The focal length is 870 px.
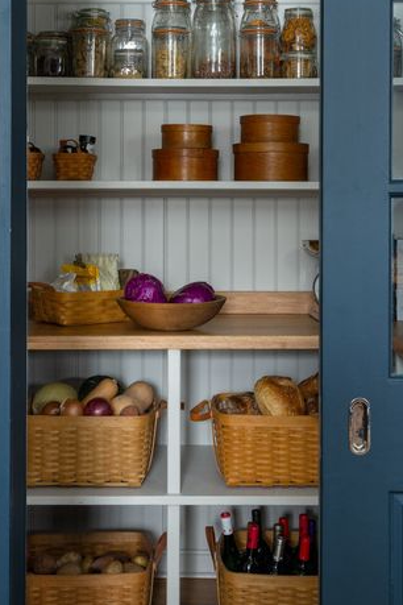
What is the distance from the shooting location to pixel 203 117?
313 centimetres

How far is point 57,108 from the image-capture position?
10.3 feet

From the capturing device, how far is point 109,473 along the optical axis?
104 inches

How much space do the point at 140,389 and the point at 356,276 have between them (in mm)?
1545

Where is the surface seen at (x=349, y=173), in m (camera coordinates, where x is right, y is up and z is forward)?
(0.24, 0.21, 1.42)

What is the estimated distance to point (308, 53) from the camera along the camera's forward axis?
2837mm

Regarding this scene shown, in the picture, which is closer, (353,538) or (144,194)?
(353,538)

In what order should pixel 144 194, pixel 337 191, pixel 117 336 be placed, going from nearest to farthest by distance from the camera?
pixel 337 191 < pixel 117 336 < pixel 144 194

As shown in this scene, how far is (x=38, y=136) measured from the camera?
312 centimetres

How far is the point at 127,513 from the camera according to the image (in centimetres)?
321

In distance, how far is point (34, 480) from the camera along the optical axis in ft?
8.71

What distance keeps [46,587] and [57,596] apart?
0.04 metres

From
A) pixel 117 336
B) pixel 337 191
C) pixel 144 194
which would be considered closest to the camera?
pixel 337 191

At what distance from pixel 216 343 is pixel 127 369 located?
26.2 inches

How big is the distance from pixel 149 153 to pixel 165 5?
21.6 inches

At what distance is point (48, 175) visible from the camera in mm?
3165

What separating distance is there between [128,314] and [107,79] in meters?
0.77

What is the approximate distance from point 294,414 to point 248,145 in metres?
0.90

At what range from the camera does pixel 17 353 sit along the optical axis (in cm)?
140

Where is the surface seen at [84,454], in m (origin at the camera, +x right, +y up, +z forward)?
(-0.35, -0.45, 2.64)

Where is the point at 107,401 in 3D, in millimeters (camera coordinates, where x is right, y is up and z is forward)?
(-292, -305, 2727)

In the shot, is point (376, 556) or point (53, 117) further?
point (53, 117)

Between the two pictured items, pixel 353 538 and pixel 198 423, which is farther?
pixel 198 423
